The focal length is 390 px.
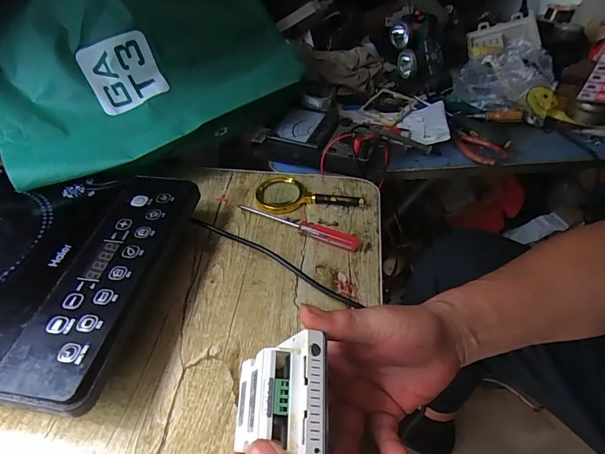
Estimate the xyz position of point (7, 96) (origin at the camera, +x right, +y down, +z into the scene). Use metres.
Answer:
(-0.418, -0.184, 0.550)

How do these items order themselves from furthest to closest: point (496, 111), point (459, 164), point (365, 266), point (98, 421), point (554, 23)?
point (554, 23) → point (496, 111) → point (459, 164) → point (365, 266) → point (98, 421)

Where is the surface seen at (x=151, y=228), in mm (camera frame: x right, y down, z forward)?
(-165, 2, 424)

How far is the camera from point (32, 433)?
34.3 centimetres

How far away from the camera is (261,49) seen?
709 millimetres

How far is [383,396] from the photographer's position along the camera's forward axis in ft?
1.023

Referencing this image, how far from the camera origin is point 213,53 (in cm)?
69.4

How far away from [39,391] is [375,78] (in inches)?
28.89

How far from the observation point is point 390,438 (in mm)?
283

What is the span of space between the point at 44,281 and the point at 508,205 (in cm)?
98.4

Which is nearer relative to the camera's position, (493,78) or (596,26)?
(493,78)

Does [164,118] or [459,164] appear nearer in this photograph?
[164,118]

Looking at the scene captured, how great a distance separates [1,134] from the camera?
514 mm

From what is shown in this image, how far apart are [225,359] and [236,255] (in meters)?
0.136

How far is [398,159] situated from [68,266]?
49.0 centimetres

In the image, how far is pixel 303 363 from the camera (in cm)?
25.4

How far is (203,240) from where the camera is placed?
0.492 m

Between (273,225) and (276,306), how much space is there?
0.415 feet

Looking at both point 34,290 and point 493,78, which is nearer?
point 34,290

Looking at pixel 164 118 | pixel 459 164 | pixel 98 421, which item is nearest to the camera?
pixel 98 421

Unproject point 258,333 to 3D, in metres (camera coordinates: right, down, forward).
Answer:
(-0.046, 0.111, 0.407)

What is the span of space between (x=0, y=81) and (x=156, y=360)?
1.611 ft

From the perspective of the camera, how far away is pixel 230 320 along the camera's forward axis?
0.419 m
